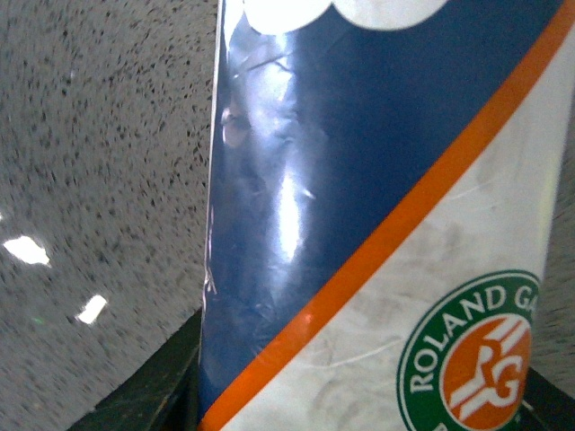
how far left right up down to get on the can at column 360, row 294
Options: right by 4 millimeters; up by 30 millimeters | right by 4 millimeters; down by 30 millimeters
right by 4 millimeters; up by 30 millimeters
